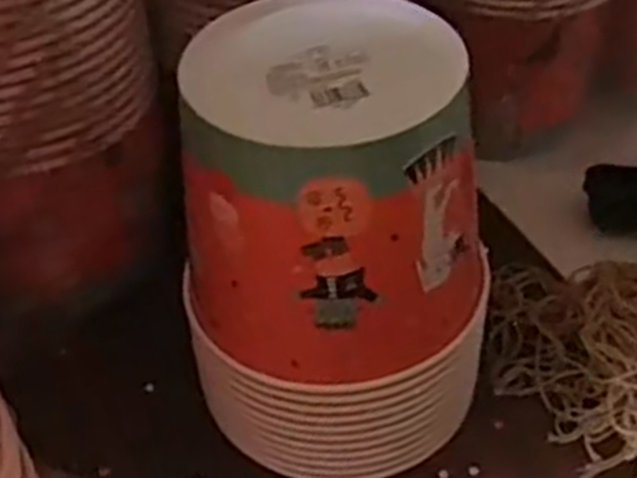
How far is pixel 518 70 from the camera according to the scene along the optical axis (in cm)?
65.2

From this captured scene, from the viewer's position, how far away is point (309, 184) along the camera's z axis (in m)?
0.390

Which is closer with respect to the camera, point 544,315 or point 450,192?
point 450,192

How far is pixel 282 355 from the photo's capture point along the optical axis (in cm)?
44.7

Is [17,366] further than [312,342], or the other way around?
[17,366]

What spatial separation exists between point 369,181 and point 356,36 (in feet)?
0.297

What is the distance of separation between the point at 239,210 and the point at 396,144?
0.246 feet

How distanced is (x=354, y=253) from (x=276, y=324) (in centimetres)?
5.8

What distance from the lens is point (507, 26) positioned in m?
0.627

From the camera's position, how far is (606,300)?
541 millimetres

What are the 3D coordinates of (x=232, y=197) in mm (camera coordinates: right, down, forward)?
(-37, -18, 408)

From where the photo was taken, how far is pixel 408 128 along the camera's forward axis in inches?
15.36

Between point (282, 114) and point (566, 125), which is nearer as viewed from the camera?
point (282, 114)

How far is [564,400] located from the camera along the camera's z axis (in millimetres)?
541

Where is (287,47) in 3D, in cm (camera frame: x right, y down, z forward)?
(-1.5, -9.2, 44.7)

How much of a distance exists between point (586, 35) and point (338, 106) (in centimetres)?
29.2

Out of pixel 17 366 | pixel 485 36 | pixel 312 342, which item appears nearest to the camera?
pixel 312 342

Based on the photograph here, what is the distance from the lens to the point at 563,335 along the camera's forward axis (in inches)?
21.84

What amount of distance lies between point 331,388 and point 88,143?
187mm

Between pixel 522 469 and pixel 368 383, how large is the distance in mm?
119

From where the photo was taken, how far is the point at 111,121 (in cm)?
51.5

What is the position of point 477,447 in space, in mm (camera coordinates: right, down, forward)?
(89, 117, 524)

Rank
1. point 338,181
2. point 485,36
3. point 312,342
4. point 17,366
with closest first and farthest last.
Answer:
point 338,181
point 312,342
point 17,366
point 485,36
